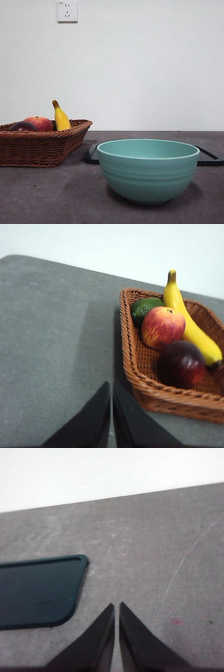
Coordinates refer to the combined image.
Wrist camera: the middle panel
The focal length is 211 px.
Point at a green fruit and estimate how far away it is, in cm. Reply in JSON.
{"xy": [143, 309], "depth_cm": 39.0}
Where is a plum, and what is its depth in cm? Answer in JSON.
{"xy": [183, 364], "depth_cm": 26.9}
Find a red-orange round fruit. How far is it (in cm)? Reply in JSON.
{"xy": [162, 326], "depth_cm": 33.0}
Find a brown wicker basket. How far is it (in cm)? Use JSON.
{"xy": [145, 383], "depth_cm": 21.8}
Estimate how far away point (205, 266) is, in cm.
69.4
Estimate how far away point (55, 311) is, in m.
0.42
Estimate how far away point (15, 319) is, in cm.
36.6
